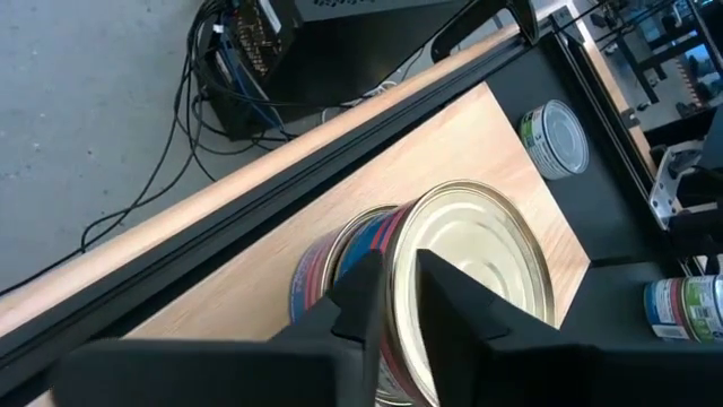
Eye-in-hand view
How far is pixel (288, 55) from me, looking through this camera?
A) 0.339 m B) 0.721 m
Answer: B
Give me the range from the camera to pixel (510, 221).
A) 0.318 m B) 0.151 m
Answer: B
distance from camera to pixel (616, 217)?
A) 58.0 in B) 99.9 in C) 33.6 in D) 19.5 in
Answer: D
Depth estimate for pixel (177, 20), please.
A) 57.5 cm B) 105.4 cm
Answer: B
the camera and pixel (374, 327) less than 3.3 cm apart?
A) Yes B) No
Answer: B
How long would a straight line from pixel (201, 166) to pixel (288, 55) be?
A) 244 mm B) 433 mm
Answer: B
